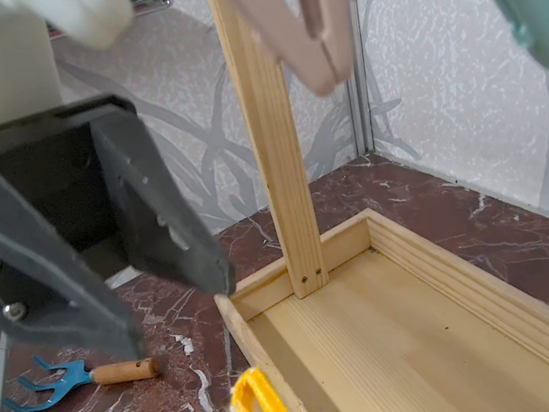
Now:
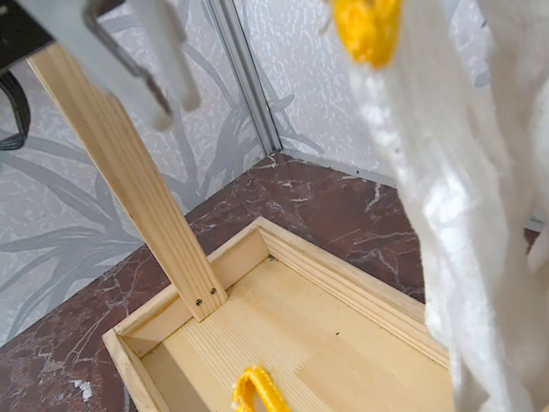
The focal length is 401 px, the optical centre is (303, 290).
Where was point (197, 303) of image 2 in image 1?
[303, 280]
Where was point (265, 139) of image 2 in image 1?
[359, 140]
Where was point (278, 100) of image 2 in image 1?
[382, 102]
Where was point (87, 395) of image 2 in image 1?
[189, 350]
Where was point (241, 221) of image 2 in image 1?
[339, 212]
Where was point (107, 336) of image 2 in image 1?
[218, 297]
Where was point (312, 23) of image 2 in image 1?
[439, 31]
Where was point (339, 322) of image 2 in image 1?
[448, 317]
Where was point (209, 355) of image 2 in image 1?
[312, 330]
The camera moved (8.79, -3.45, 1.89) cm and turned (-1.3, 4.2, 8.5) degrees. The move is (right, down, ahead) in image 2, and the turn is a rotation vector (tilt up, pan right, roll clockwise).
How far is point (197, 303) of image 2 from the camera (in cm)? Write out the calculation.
Same point in image 1: (303, 280)
Lens distortion: small
Without the rotation = (303, 280) rotated by (1.3, -4.2, -8.5) degrees = (271, 273)
Disparity in x = 271 - 197 = 74 px
Pixels from centre = 271 - 303 = -32 px
Depth = (focal length · move right - pixels from centre · move ahead) / disparity = (401 · 8.79 - (-32) · 1.89) / 74 = (3524.79 - (-60.48)) / 74 = 3585.27 / 74 = 48.4 cm
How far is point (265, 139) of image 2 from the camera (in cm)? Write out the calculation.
Same point in image 1: (359, 140)
Lens distortion: small, but non-square pixels can throw off triangulation
Depth ≈ 80.1 cm
